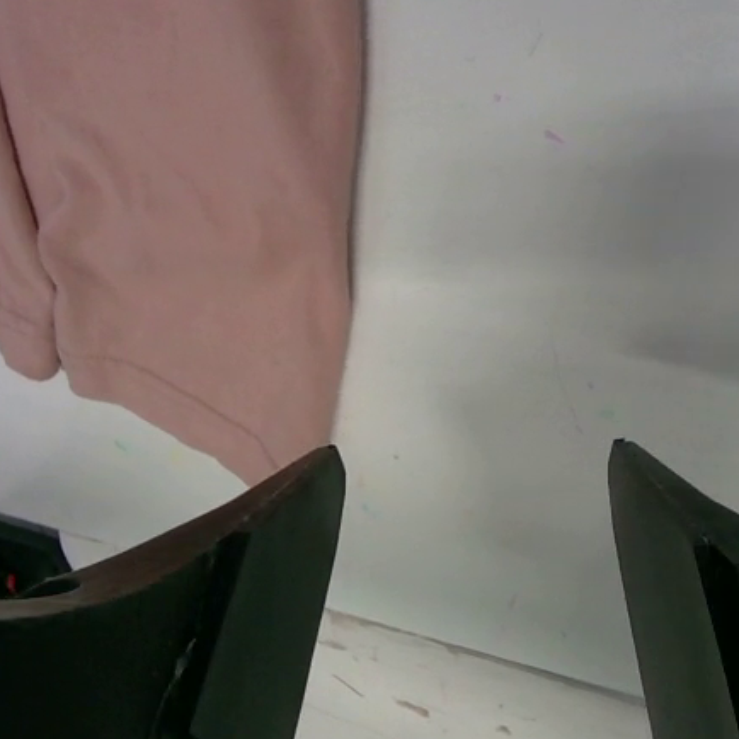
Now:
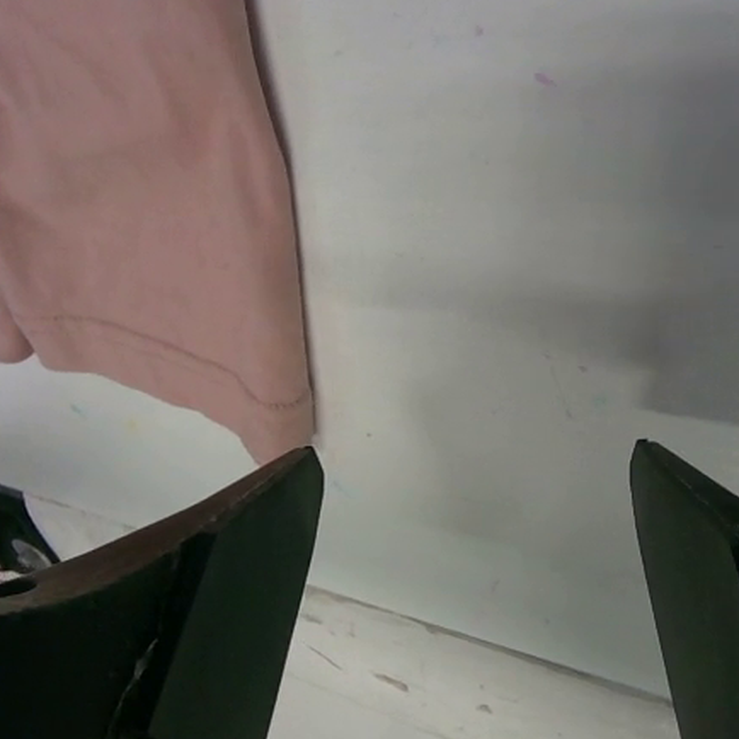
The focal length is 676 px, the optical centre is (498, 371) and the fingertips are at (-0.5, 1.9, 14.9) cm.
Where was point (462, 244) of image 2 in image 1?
[483, 274]
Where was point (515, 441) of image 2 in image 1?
[530, 455]
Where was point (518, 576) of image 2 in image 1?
[535, 589]
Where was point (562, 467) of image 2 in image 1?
[574, 478]
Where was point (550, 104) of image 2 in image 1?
[558, 157]
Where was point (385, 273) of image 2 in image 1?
[417, 298]
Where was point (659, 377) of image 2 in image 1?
[659, 387]
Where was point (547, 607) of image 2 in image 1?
[564, 620]
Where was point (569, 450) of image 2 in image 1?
[580, 461]
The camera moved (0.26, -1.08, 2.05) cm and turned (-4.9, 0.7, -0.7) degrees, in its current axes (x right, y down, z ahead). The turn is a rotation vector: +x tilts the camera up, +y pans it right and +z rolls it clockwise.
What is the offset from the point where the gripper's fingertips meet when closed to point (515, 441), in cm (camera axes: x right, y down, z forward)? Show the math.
Same point in image 1: (530, 455)
Lens distortion: small
Corrected for the turn = (530, 455) rotated by (4.9, -0.7, 0.7) degrees = (521, 397)
Shift in y = 397 - 441 = -44 px
Pixels from centre = 397 - 371 = 26 px
Depth = (focal length × move down - pixels from centre × move ahead) / shift = (676 × (-1.08) - 26 × 2.05) / (-44) = (-730.08 - 53.3) / (-44) = -783.38 / (-44) = 17.8 cm
Right of the camera = (x - centre x) × depth / focal length = (515 - 498) × 17.8 / 676 = 0.4 cm
Down from the camera = (y - centre y) × depth / focal length = (441 - 371) × 17.8 / 676 = 1.8 cm
From the fingertips = (right, down, depth) - fingertips = (0.4, 1.8, 17.8) - (-0.5, 1.9, 14.9) = (0.9, -0.1, 2.9) cm
Between the fingers? no
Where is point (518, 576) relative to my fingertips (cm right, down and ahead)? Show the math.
Same point in image 1: (535, 589)
Lens distortion: small
Corrected for the turn = (535, 589) rotated by (4.9, -0.7, 0.7) degrees = (524, 527)
Shift in y = 527 - 576 = -49 px
Pixels from centre = 527 - 371 = 156 px
Depth = (focal length × move down - pixels from centre × move ahead) / shift = (676 × (-1.08) - 156 × 2.05) / (-49) = (-730.08 - 319.8) / (-49) = -1049.88 / (-49) = 21.4 cm
Right of the camera = (x - centre x) × depth / focal length = (518 - 498) × 21.4 / 676 = 0.6 cm
Down from the camera = (y - centre y) × depth / focal length = (576 - 371) × 21.4 / 676 = 6.5 cm
From the fingertips = (right, down, depth) - fingertips = (0.6, 6.5, 21.4) - (-0.5, 1.9, 14.9) = (1.1, 4.6, 6.5) cm
Between the fingers? no
